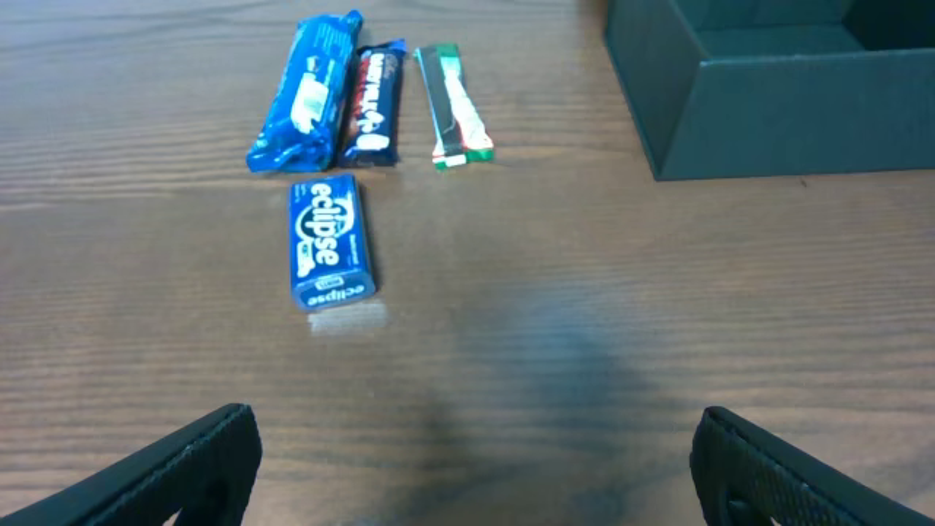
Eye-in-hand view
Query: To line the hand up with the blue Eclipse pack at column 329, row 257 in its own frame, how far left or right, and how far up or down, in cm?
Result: 7.0 centimetres to the left, then 3.0 centimetres down
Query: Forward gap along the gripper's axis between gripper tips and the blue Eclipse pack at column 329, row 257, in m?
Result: 0.144 metres
